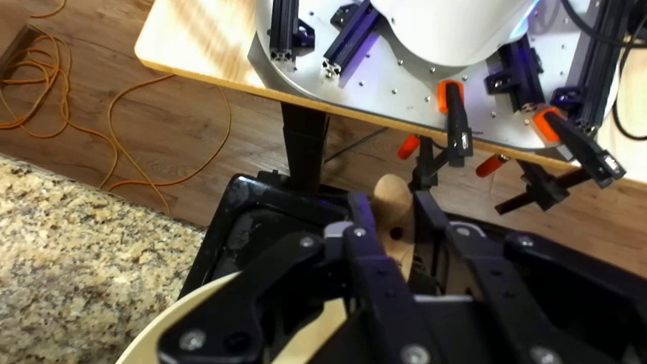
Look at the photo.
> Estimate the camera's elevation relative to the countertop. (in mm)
The camera is at 412 mm.
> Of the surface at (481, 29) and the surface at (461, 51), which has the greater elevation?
It's the surface at (481, 29).
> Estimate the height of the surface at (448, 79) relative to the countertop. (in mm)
Its height is 0 mm.
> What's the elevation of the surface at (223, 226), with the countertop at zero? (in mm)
It's 44 mm up.
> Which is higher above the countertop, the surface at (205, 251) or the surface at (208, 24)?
The surface at (205, 251) is higher.
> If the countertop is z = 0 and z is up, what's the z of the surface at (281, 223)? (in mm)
Its height is 36 mm.
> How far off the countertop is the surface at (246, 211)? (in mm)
It's 37 mm up.
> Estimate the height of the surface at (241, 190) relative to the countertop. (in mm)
It's 41 mm up.
